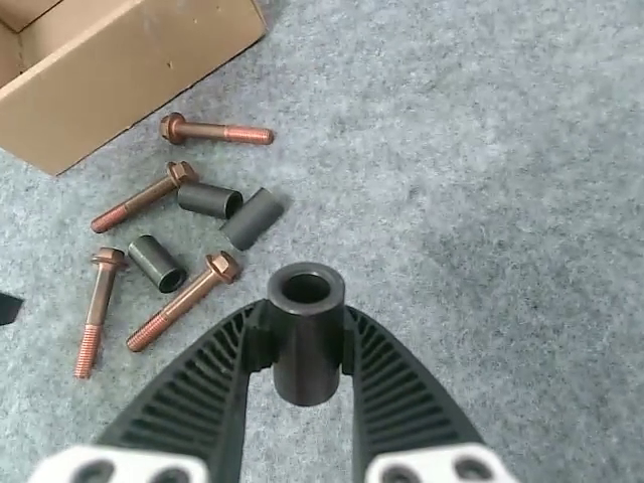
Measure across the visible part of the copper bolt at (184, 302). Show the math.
Physical span ≈ 7.4 cm
Endpoints: (136, 351), (231, 257)
Span in the image = √((231 - 136)² + (351 - 257)²) = 134 px
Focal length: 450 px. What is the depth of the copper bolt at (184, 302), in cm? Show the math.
Distance = focal length · physical span / span in the image = 450 · 7.4 / 134 = 24.9 cm
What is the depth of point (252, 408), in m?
0.227
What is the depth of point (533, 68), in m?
0.251
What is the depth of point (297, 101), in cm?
28.9
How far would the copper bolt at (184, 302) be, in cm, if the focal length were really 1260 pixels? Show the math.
Distance = focal length · physical span / span in the image = 1260 · 7.4 / 134 = 69.6 cm
